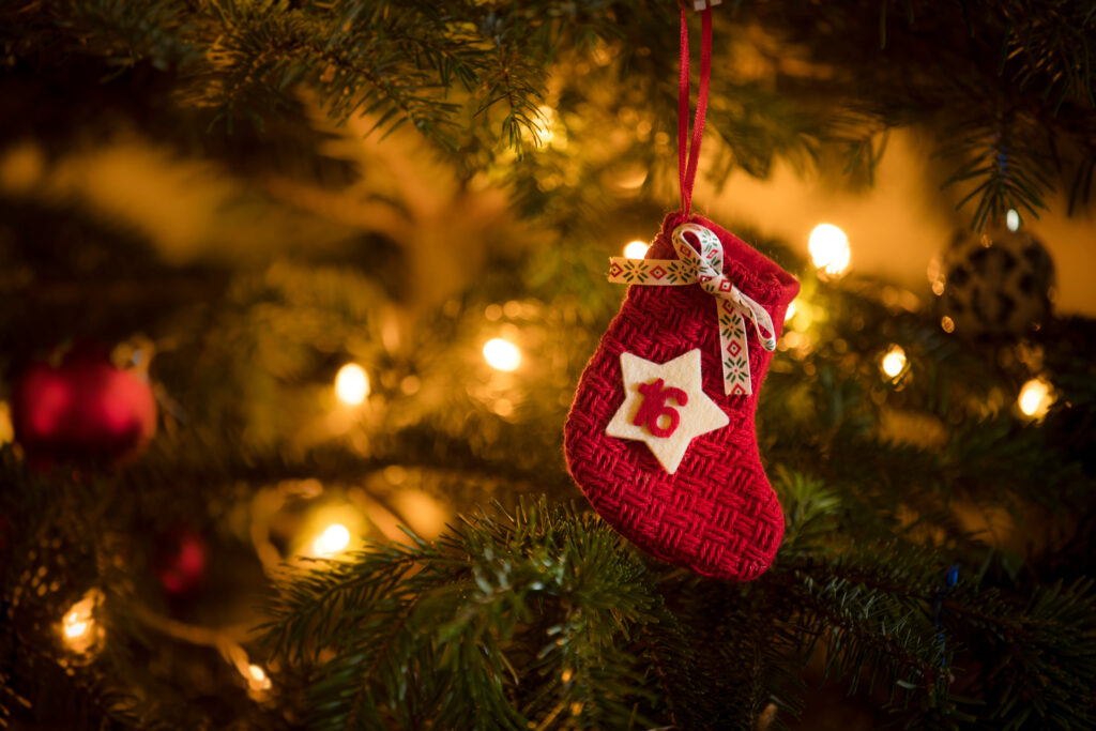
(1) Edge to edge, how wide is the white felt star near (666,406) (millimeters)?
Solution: 34 mm
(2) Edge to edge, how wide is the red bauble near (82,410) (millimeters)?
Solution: 62 mm
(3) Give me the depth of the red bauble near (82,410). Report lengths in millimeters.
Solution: 374 mm
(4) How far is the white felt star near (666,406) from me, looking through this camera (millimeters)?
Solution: 251 mm
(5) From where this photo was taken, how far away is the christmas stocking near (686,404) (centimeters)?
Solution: 25.3 cm
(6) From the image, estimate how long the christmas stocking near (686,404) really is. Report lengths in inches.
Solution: 4.0 in
